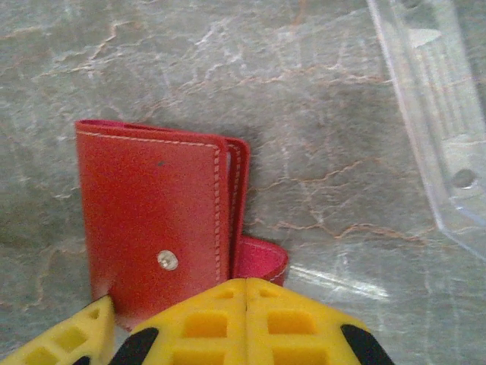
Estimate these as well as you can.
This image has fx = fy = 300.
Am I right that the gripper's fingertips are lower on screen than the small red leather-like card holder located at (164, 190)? Yes.
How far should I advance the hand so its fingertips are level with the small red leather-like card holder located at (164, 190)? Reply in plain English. 3.2 centimeters.
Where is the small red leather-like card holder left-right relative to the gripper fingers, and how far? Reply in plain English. That's 3.2 centimeters left.
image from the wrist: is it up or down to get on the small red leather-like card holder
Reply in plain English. Up, in its own frame.
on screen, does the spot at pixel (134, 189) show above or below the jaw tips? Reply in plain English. The spot at pixel (134, 189) appears above the jaw tips in the photo.
